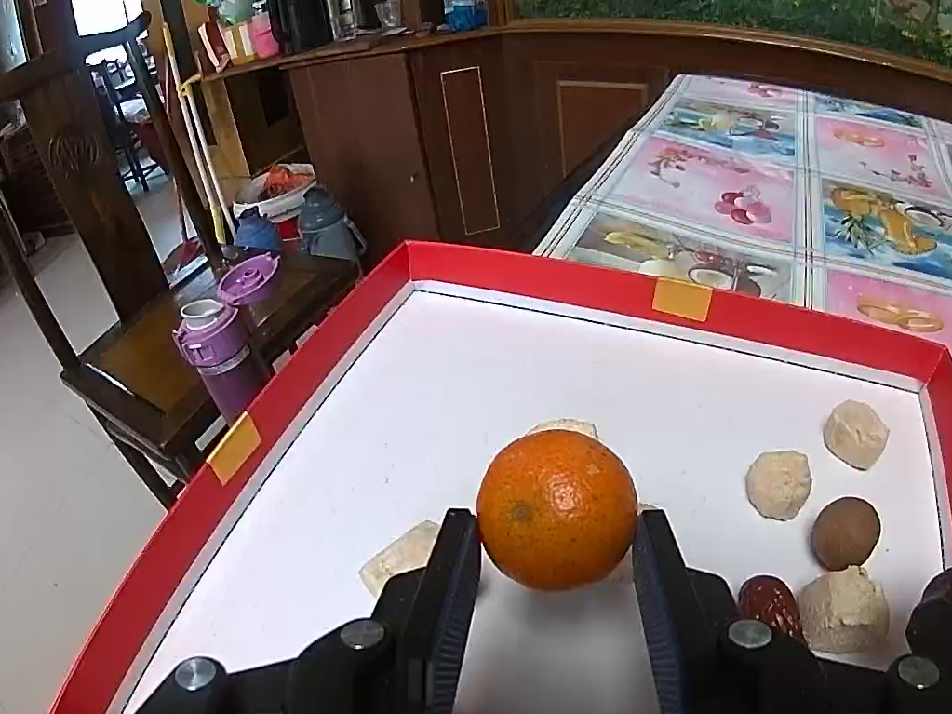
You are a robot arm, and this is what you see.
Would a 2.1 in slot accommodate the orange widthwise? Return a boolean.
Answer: True
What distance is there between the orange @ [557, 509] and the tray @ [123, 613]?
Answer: ~5.6 in.
